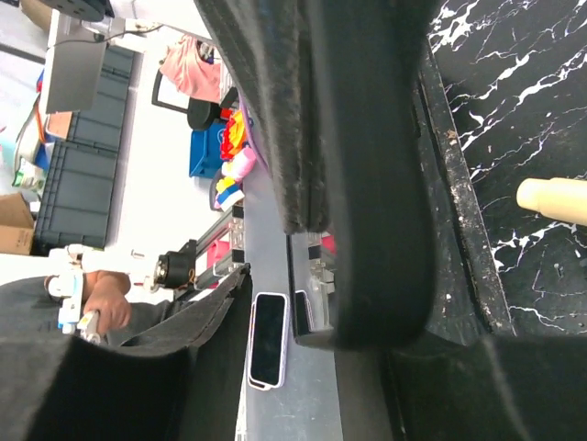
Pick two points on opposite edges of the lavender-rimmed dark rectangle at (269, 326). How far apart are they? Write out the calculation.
Physical size ≈ 16.3 cm
Opposite edges: (264, 389), (272, 292)
Size in pixels = √((272 − 264)² + (389 − 292)²) = 97 px
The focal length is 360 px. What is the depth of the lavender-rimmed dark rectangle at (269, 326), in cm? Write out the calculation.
Distance from the camera = focal length × physical size ÷ size in pixels = 360 × 16.3 ÷ 97 = 60.5 cm
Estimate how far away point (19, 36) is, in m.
2.48
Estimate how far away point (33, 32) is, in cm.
254.1
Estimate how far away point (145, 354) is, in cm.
4.3
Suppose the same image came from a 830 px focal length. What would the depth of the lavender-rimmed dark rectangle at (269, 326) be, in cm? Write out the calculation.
Distance from the camera = focal length × physical size ÷ size in pixels = 830 × 16.3 ÷ 97 = 139.5 cm
